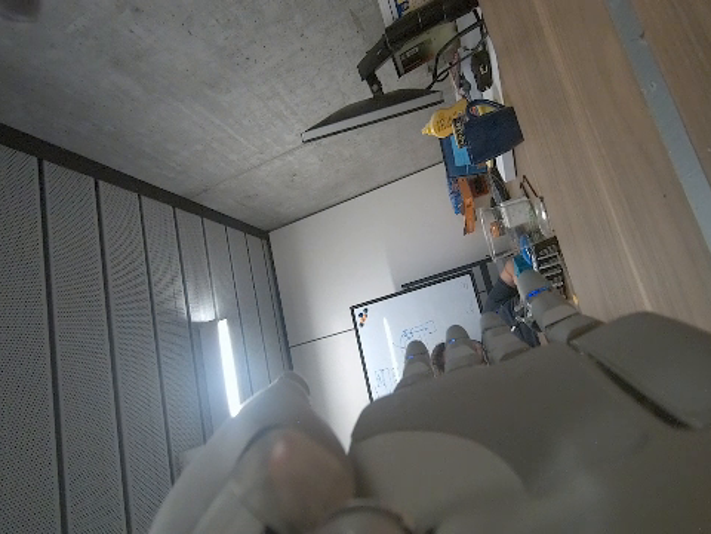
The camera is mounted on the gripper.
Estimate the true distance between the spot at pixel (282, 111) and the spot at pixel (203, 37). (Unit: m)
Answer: 0.43 m
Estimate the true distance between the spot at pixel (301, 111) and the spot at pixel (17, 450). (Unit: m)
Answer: 1.52 m
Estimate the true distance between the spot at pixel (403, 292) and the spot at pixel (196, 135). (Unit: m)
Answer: 1.30 m
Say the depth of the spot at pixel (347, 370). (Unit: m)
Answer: 2.31 m
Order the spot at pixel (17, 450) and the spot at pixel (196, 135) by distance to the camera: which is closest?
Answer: The spot at pixel (17, 450)
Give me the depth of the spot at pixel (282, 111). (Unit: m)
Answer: 1.54 m
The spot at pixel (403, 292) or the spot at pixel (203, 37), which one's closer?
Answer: The spot at pixel (203, 37)
